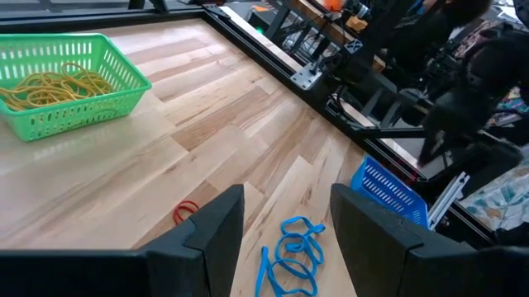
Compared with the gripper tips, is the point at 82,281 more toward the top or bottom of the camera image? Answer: bottom
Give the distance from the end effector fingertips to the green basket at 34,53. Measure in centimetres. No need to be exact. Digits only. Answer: 37
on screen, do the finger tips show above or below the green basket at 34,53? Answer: below
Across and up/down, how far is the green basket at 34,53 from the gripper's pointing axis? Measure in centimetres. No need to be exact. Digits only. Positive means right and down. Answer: (-29, -6)
